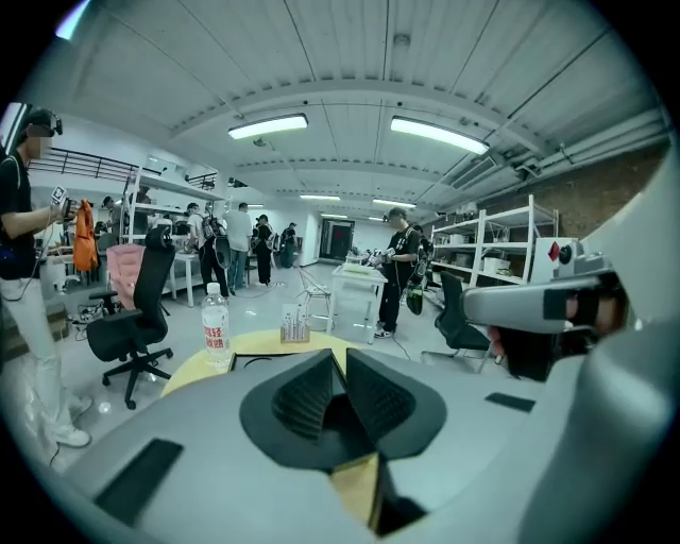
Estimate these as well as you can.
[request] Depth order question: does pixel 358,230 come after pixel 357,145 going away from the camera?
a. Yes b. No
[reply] a
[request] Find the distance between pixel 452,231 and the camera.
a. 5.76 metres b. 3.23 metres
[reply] b
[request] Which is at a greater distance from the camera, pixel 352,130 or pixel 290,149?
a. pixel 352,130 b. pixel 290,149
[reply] b
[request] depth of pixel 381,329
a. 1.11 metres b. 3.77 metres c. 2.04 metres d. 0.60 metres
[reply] c
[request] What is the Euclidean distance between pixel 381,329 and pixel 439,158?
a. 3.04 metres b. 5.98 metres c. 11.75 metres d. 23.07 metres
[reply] a
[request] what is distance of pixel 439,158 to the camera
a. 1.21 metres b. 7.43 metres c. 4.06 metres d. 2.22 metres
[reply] d
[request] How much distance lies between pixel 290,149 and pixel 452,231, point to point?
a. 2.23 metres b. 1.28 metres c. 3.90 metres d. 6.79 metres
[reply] c
